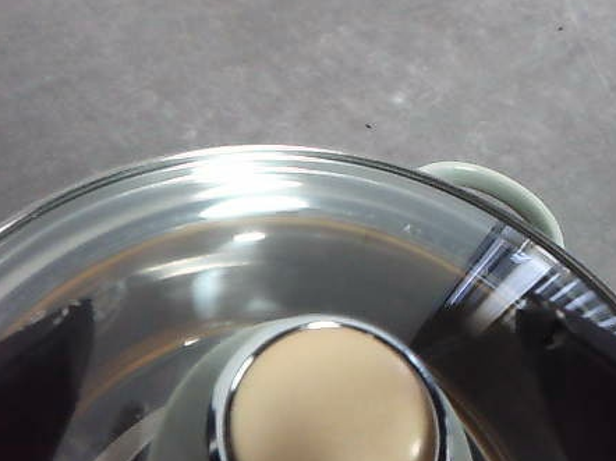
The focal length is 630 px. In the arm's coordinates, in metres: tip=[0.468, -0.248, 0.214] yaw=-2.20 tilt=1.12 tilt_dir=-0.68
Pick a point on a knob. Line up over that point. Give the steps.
Knob: pixel (333, 428)
Spot straight below the gripper: (308, 316)
Error right in the image ≈ 0.004 m
Error up in the image ≈ -0.023 m
Image right, in the arm's axes = (cos(yaw), sin(yaw)) = (cos(-2.20), sin(-2.20)) = (-0.589, -0.808)
Image up, in the arm's axes = (-sin(yaw), cos(yaw)) = (0.808, -0.589)
Move = error right · image right + error up · image up = 0.004 · (-0.589, -0.808) + (-0.023) · (0.808, -0.589) = (-0.021, 0.010) m
New position = tip + move = (0.468, -0.248) + (-0.021, 0.010) = (0.447, -0.238) m
Length of the move = √((-0.021)² + 0.010²) = 0.023 m
Lined up to begin with (within 0.02 m)? 0.023 ≥ 0.02, so no
